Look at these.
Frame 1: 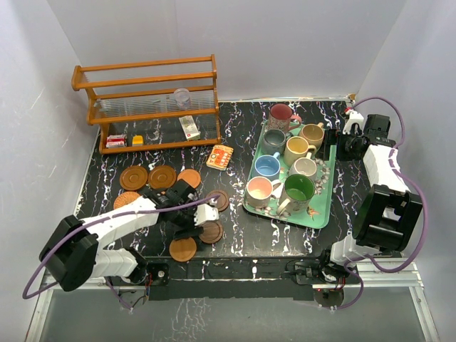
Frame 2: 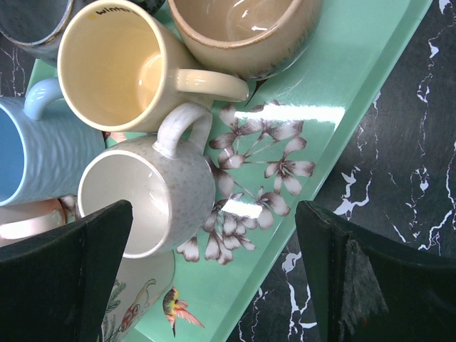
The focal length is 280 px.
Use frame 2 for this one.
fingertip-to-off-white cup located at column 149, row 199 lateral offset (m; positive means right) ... -0.07
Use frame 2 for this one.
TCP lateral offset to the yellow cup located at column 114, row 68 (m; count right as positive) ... -0.08
